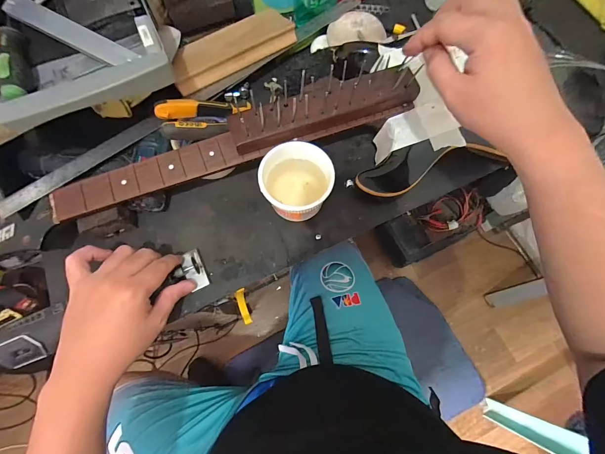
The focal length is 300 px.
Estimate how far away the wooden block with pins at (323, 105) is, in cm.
39.6
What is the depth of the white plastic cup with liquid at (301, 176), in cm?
41.0
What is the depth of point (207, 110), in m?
0.41
